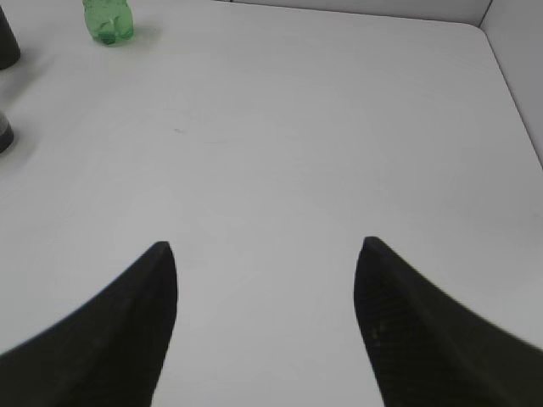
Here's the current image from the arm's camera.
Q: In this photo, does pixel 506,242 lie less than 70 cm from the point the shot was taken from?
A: yes
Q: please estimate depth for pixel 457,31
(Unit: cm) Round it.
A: around 63 cm
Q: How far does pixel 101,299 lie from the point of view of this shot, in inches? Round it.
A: around 3 in
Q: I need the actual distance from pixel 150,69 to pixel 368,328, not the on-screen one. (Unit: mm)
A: around 504 mm
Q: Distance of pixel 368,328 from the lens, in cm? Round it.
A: around 11 cm
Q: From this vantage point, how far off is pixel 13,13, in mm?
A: around 604 mm
